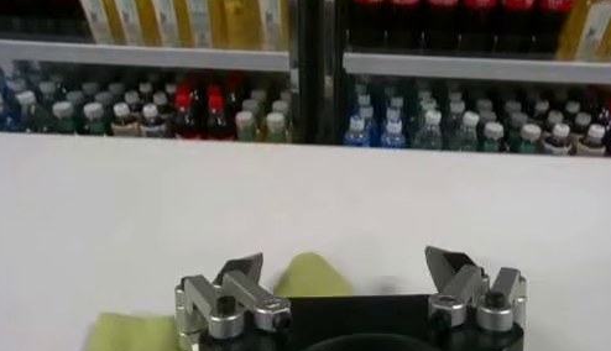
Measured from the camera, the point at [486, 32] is 79.0 centimetres away.
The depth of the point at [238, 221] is 29.1 centimetres.
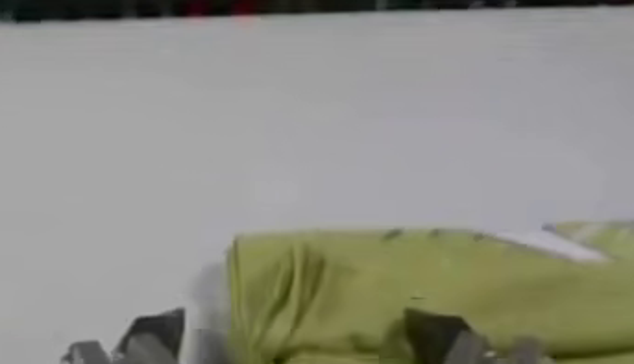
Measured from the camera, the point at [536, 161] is 38.0 centimetres away.
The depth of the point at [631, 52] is 52.9 centimetres.
